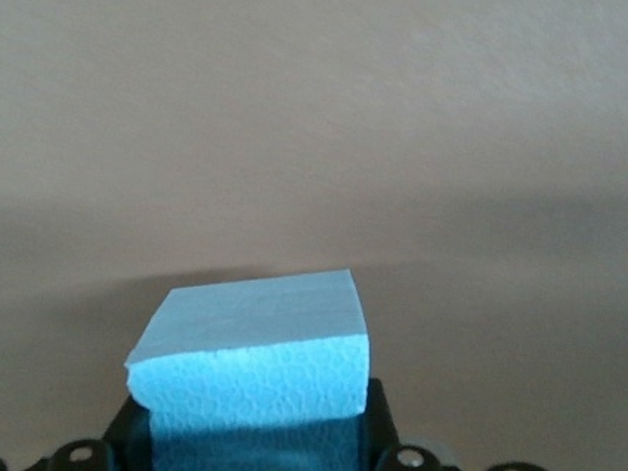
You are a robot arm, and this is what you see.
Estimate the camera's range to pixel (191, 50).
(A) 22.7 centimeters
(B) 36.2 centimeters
A
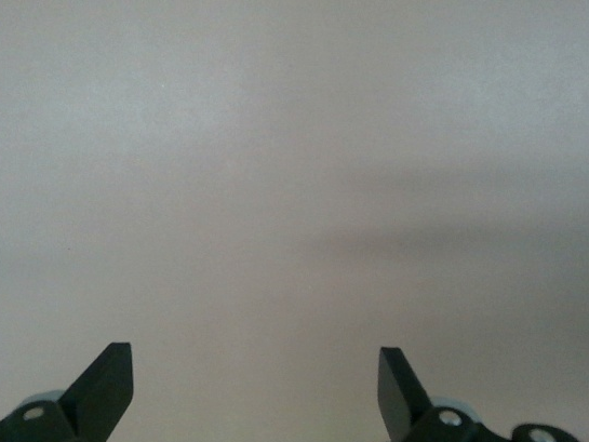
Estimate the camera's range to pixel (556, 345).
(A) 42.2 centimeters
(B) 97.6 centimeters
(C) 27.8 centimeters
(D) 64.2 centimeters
D
